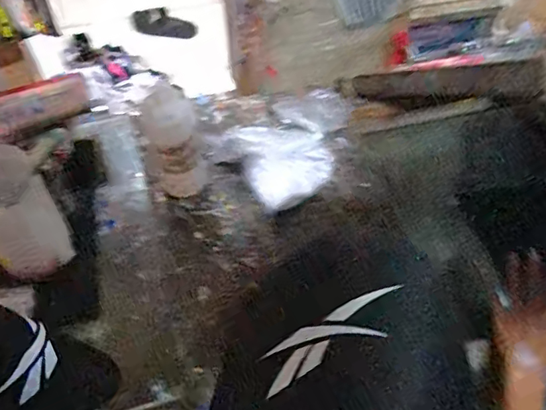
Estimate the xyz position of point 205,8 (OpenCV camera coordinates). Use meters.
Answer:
(-0.260, -0.760, 1.999)

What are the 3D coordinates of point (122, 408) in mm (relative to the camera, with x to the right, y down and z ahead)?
(-215, 290, 739)

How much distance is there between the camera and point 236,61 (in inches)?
41.75

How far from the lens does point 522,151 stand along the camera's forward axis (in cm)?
108.0

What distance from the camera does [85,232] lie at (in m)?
0.881

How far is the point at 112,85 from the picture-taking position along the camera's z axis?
122.1 centimetres

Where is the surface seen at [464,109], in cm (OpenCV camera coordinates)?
(41.6, -20.6, 112.0)

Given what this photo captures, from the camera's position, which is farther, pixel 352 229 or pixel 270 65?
pixel 270 65

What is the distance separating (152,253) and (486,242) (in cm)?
68.3

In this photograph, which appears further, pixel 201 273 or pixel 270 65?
pixel 270 65

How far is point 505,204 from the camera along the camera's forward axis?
1.080m

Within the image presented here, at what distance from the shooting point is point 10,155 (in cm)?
74.2

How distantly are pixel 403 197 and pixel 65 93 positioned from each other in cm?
71.9

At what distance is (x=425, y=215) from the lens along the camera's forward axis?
1.135 metres

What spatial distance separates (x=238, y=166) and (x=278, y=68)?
298 mm

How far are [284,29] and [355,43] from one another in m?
0.174

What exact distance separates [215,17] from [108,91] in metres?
0.929

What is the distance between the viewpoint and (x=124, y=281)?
857 mm

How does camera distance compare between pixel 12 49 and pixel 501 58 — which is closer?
pixel 12 49

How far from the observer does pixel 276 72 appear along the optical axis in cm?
113.8

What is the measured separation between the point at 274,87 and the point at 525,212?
598mm
